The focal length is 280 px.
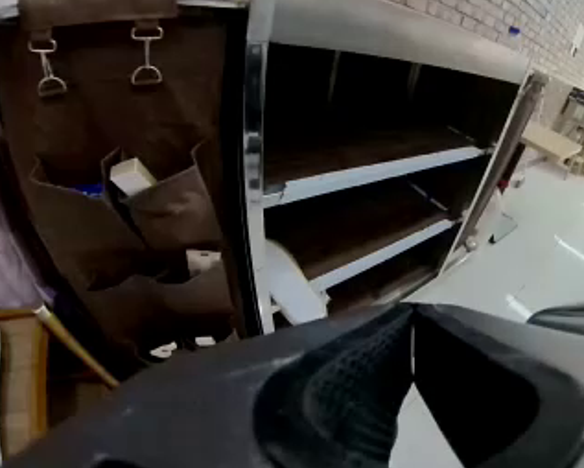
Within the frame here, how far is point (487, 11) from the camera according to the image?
0.809 meters

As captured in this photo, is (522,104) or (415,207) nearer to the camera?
(522,104)

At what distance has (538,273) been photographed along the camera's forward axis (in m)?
1.383

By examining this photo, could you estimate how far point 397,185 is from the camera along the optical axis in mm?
1021

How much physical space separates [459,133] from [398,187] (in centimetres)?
32.9

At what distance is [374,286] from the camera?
3.462ft

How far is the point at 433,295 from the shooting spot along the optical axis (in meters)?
1.333

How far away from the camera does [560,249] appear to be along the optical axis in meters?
1.496

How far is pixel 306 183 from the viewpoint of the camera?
0.491 meters

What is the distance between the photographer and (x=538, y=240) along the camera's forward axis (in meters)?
1.573

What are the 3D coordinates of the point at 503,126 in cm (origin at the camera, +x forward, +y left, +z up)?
(60.3, -59.9, 30.7)

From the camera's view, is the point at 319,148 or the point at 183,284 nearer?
the point at 183,284

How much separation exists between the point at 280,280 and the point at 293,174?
0.892 feet

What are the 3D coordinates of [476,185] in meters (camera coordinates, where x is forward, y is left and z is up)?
(0.770, -0.596, 0.148)

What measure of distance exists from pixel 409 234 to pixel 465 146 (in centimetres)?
33.0

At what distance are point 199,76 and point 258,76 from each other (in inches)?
2.72

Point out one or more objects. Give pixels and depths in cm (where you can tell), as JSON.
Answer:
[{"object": "white slipper", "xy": [293, 286], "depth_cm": 67.4}, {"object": "brown hanging organiser", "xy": [122, 172]}]

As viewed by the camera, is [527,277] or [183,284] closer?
[183,284]
